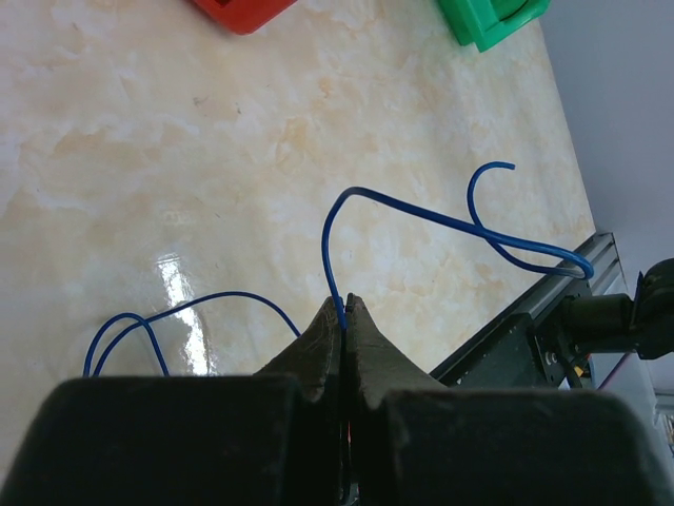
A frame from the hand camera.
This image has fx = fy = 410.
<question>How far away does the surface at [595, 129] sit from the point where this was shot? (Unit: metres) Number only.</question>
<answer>0.66</answer>
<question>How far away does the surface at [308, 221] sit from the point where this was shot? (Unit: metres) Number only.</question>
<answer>0.24</answer>
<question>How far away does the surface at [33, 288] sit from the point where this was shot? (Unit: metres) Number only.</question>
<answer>0.14</answer>
